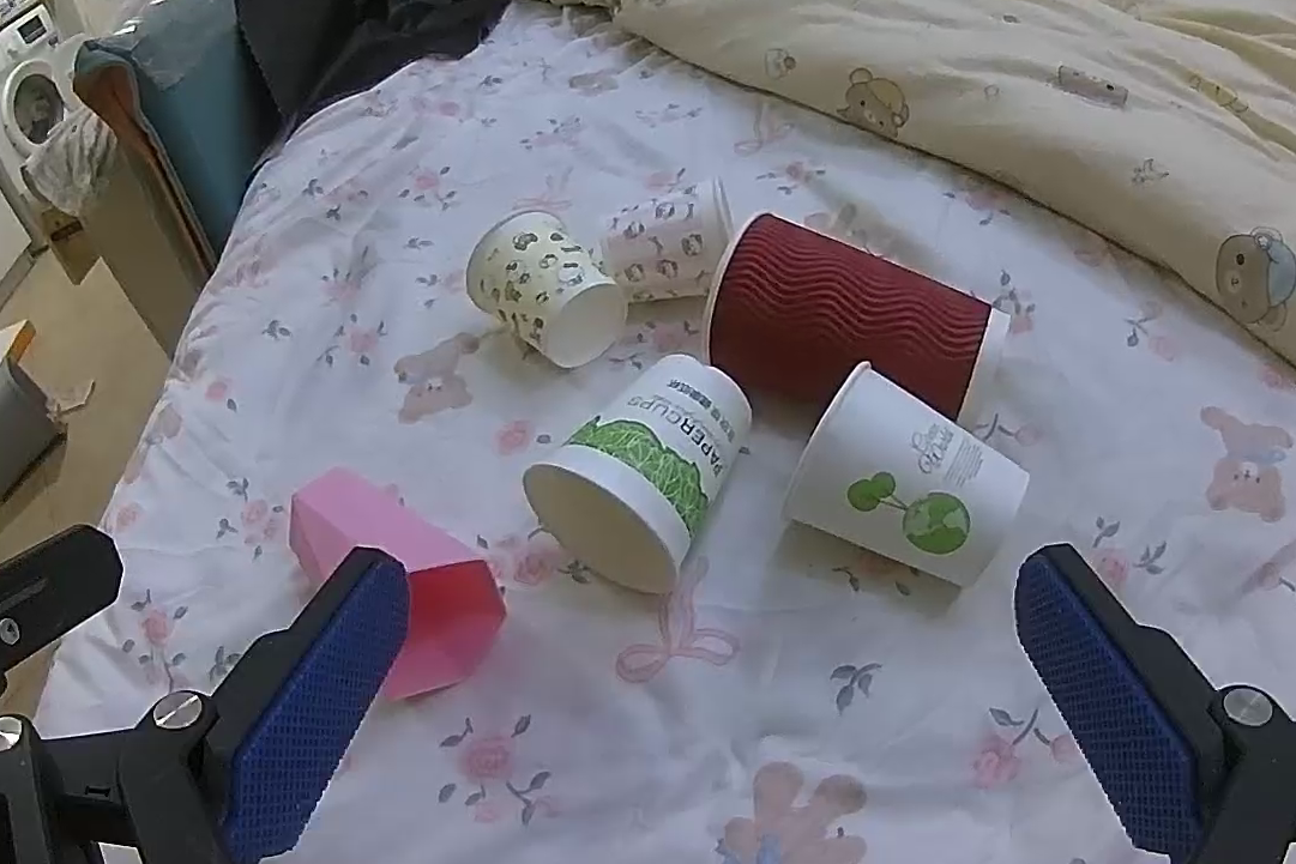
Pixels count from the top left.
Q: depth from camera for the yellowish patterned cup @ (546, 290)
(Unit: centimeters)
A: 36.6
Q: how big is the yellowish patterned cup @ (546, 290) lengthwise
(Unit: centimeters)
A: 9.2
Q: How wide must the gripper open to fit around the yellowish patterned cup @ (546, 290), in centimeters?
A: 6.0
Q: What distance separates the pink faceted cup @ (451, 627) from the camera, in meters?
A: 0.259
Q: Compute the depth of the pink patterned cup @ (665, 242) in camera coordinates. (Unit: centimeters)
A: 39.3
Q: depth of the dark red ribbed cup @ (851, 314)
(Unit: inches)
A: 12.5
